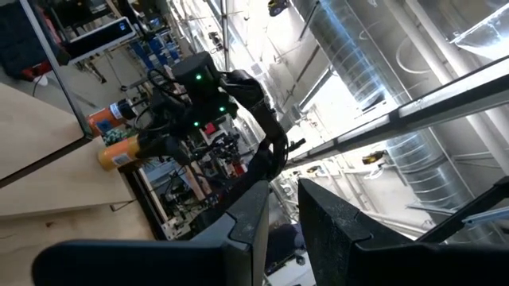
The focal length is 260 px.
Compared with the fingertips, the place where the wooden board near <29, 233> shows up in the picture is lower.
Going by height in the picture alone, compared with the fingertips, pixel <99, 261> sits lower.
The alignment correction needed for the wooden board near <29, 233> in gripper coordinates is 30 cm to the left and 16 cm down.
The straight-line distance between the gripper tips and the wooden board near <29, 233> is 38 cm.
